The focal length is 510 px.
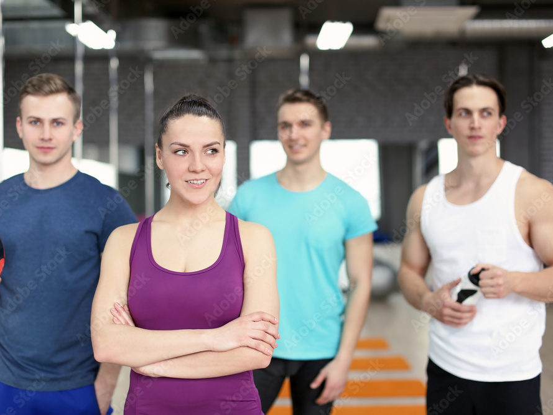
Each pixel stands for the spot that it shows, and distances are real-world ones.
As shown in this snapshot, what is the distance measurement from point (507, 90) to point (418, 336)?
554 centimetres

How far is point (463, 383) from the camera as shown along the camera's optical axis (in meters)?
1.76

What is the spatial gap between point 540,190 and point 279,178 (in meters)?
0.97

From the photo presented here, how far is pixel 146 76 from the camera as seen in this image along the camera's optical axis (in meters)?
8.80

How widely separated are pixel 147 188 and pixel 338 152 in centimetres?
335

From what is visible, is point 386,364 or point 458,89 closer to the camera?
point 458,89

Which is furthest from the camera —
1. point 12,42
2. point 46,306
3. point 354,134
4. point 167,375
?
point 354,134

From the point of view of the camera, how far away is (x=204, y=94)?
912cm

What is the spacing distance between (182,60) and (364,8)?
128 inches

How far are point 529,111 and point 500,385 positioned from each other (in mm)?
8245

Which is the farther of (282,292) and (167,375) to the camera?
(282,292)

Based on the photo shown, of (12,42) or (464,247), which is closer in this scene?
(464,247)

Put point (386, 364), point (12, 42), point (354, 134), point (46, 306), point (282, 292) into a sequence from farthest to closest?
1. point (354, 134)
2. point (12, 42)
3. point (386, 364)
4. point (282, 292)
5. point (46, 306)

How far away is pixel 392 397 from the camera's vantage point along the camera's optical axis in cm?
353

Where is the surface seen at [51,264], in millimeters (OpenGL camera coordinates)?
(-739, -188, -1679)

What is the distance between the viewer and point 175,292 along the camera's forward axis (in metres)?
1.25

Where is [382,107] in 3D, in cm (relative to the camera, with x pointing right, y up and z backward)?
(189, 178, -912)

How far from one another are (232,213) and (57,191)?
0.70m

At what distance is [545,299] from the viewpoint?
1693 mm

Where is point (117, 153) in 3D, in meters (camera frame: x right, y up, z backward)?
(-2.85, 0.96, -9.19)

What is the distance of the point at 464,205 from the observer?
6.05 feet

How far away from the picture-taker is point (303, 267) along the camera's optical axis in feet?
6.50

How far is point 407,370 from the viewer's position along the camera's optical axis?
413 cm
